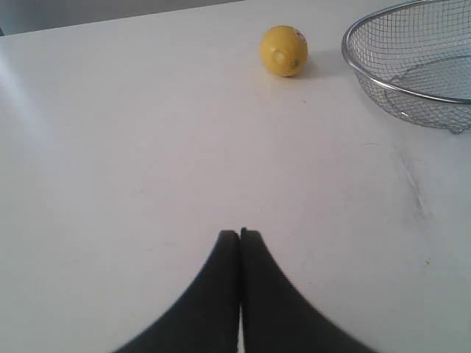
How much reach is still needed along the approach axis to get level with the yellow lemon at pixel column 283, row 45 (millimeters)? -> 331
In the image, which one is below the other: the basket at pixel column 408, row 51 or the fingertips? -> the fingertips
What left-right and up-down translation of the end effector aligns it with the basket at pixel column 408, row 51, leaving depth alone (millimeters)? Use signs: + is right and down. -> 194, -42
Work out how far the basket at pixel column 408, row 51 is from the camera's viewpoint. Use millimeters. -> 412
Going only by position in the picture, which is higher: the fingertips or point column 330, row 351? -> the fingertips
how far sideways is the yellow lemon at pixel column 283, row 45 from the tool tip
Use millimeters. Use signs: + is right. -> 54
